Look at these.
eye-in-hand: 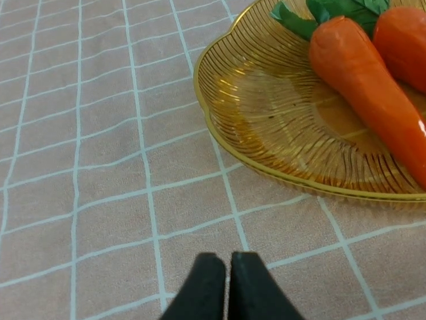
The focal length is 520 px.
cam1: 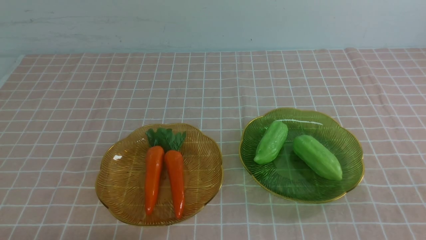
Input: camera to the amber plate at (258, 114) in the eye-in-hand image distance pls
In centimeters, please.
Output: 34.9
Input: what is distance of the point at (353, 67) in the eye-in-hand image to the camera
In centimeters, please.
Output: 31.1
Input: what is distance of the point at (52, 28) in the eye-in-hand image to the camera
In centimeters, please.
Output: 53.1
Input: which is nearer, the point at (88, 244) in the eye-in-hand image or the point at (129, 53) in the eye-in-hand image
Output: point at (88, 244) in the eye-in-hand image
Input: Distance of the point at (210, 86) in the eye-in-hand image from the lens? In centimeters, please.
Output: 34.3
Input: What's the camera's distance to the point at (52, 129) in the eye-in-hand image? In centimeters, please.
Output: 39.6
